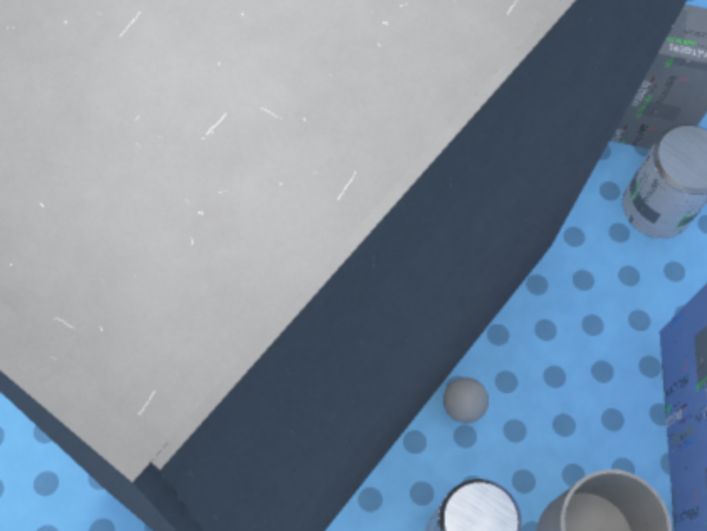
- the ball located at (466, 400) depth (from camera) (cm): 91.7
- the can located at (472, 528)-pixel (573, 66) closer to camera: pixel (573, 66)
- estimated depth of pixel (293, 293) (cm): 31.5
- line length the can located at (472, 528) to the ball located at (466, 400) (cm): 14.8
- sensor-to-pixel (472, 343) distance (cm): 96.5
- pixel (548, 520) depth from viewpoint (cm): 87.1
